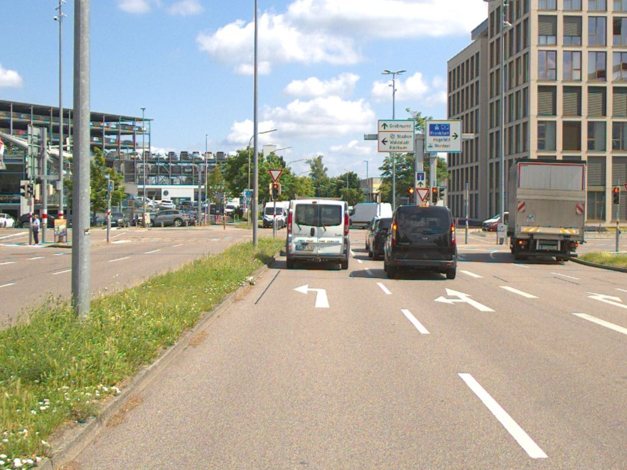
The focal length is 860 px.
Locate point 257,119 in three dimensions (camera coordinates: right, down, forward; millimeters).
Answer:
(-2135, -4215, 33146)

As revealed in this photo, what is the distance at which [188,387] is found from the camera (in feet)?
25.1

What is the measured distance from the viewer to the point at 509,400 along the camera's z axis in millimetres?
7292

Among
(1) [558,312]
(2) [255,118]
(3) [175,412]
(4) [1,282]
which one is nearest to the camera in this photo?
(3) [175,412]

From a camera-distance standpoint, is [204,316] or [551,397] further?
[204,316]

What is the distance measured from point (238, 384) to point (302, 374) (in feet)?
2.50

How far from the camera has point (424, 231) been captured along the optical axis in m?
22.0

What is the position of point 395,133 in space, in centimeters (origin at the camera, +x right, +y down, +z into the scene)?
(465, -548, 4851)

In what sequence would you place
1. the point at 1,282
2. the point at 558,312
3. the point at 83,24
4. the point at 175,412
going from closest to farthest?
the point at 175,412 < the point at 83,24 < the point at 558,312 < the point at 1,282

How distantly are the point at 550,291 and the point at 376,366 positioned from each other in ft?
36.9

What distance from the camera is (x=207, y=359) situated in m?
9.07

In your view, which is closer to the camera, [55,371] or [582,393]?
[55,371]

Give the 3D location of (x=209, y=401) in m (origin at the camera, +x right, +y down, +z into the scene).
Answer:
(-0.84, 1.28, 7.04)

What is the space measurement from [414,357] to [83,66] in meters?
4.63

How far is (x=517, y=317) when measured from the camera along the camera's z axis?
13649 mm

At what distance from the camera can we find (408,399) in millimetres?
7320

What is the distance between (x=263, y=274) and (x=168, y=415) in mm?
16328

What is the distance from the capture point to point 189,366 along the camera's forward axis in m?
8.73

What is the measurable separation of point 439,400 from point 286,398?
4.18 ft

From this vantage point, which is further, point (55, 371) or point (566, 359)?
point (566, 359)

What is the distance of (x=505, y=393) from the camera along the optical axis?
7.52m

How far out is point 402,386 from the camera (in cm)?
788

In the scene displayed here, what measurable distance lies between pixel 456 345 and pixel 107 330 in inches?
166
